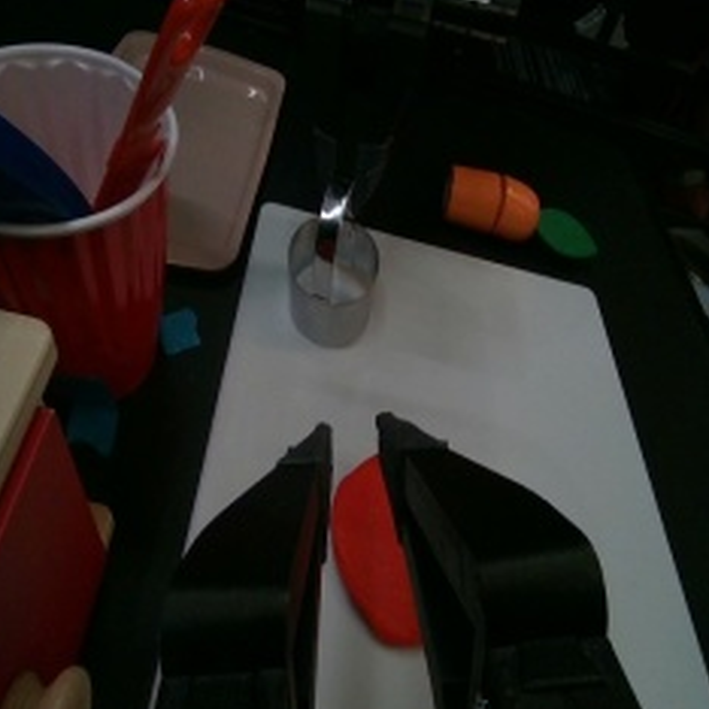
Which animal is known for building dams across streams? The beaver is known for building dams across streams.
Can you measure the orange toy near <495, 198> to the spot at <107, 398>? 28.7 cm.
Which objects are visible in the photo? The photo shows a white board, a round metal cutter, a flat red piece, a red cup holding items, a pale tray, an orange toy with a green leaf-shaped part, and a red and cream object, along with the black gripper fingers.
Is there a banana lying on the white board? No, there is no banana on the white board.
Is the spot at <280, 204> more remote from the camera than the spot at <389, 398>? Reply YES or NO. YES.
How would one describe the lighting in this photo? Dim, with a dark background
